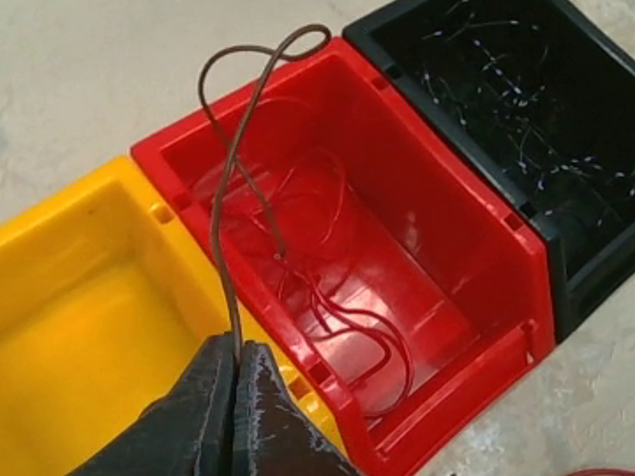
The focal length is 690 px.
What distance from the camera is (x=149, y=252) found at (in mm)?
312

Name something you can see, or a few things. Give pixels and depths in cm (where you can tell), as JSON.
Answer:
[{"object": "red bin", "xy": [353, 251], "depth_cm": 37.0}, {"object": "single brown strand", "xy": [217, 223]}]

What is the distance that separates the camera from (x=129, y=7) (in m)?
0.418

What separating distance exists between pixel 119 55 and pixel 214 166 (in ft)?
0.439

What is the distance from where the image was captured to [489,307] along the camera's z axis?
0.343 metres

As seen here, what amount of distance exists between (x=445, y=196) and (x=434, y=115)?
0.038 m

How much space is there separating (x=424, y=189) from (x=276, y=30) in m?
0.164

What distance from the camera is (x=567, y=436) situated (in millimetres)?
351

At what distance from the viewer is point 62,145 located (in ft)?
1.212

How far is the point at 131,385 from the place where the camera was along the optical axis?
320 millimetres

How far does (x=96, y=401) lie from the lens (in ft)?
1.029

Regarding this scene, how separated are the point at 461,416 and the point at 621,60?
0.650ft

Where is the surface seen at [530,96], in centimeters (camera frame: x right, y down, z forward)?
(11.8, -7.9, 39.0)

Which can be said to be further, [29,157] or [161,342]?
[29,157]

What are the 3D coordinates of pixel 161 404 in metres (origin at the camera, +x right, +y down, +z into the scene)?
(-0.023, 0.025, 0.101)

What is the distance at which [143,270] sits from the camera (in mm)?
343

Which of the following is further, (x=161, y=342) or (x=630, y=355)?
(x=630, y=355)

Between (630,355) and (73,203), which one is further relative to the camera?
(630,355)
